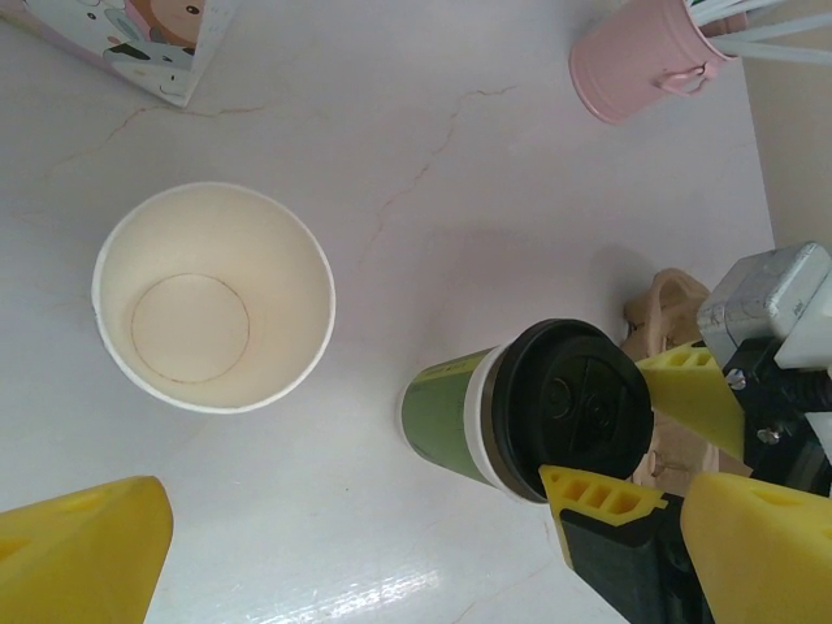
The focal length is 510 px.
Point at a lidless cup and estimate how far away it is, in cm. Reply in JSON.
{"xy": [215, 297], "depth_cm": 28.9}
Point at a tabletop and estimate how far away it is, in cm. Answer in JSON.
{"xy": [429, 155], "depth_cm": 38.7}
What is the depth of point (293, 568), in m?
0.29
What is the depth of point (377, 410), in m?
0.33
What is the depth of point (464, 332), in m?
0.38
